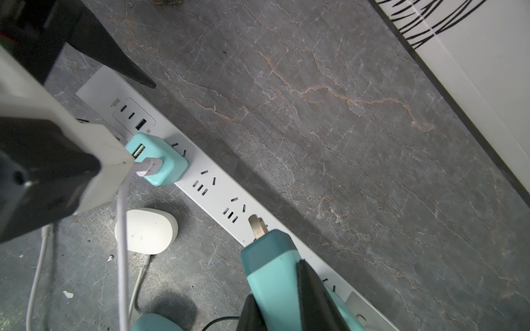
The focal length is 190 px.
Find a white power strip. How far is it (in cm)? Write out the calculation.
Position in the image: (208, 185)
Opposite edges: (222, 226), (251, 195)
Size in pixels = sqrt((251 - 222)^2 + (226 - 195)^2) = 42 px
Real size: about 4.3 cm
Depth = focal length * real size / size in pixels = 190 * 4.3 / 42 = 19.5 cm
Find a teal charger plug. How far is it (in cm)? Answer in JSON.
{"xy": [144, 146], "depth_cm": 15.8}
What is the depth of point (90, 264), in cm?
18.5
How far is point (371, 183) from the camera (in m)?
0.276
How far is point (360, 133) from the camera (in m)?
0.271
